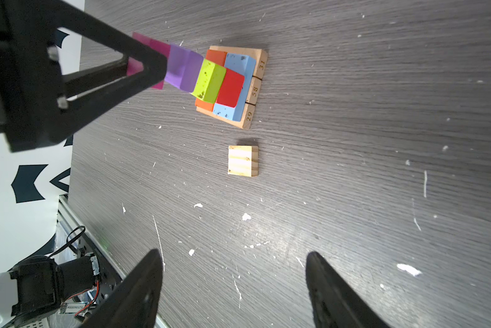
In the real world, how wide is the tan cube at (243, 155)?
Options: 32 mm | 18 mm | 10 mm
32 mm
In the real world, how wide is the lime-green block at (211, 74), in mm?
19 mm
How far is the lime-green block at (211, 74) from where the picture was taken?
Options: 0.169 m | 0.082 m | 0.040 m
0.169 m
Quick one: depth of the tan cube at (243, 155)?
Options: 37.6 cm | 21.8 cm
21.8 cm
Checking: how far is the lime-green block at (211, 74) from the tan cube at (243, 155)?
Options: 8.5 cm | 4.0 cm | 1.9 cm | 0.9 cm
8.5 cm
